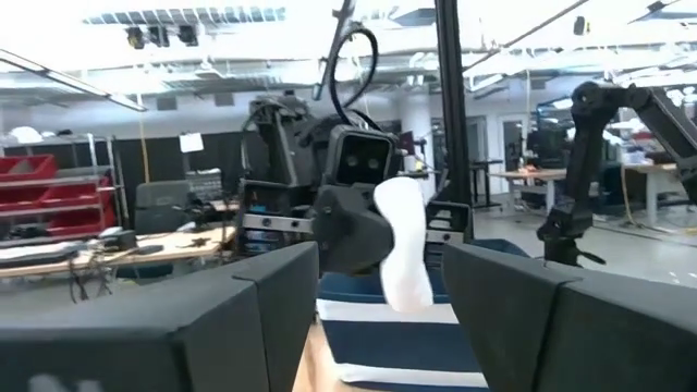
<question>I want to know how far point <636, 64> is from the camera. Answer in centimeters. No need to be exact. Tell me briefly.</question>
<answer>Close to 468 cm.</answer>
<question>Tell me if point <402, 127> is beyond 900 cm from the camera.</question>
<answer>No.</answer>
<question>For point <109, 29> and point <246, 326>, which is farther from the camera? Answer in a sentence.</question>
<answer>Point <109, 29> lies farther out.</answer>
